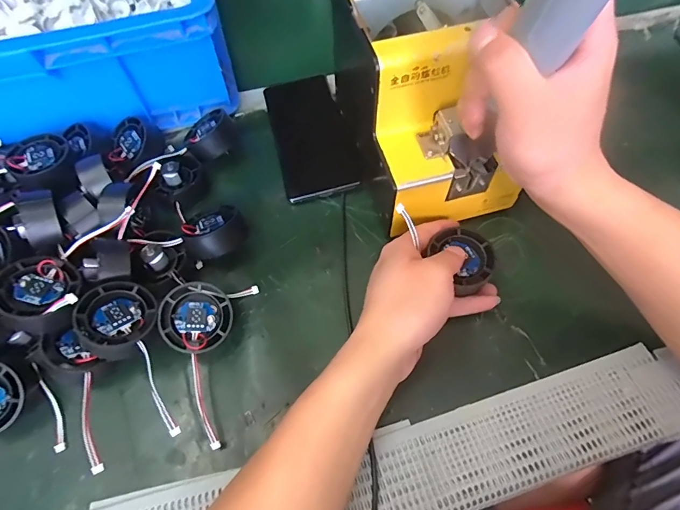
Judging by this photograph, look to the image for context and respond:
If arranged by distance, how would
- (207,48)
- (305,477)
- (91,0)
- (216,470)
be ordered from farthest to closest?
(91,0)
(207,48)
(216,470)
(305,477)

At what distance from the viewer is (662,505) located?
40.7 cm

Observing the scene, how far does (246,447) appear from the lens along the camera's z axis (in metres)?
0.282

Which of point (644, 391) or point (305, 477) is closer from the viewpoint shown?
point (305, 477)

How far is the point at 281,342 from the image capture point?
12.43 inches

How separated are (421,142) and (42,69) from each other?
32.8 cm

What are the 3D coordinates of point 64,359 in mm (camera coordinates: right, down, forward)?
(-198, 75, 287)

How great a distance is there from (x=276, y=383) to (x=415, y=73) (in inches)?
9.76

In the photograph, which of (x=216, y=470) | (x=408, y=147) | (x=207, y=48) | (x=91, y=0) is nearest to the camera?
(x=216, y=470)

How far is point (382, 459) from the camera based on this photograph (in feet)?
0.900

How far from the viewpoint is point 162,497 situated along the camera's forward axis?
0.890 ft

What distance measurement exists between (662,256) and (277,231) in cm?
28.5

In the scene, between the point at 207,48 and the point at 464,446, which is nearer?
the point at 464,446

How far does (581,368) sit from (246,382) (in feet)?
0.838

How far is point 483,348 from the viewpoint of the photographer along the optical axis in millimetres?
316

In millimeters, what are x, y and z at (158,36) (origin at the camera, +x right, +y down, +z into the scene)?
(-162, -195, 356)

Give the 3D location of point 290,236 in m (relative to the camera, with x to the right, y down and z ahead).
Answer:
(-0.046, -0.017, 0.369)

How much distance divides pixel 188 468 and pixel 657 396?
343 mm

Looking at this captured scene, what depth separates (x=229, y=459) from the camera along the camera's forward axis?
28.0cm

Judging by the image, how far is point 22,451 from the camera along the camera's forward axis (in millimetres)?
290

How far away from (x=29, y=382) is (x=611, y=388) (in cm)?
42.9

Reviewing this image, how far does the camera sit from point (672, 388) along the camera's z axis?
0.295 metres
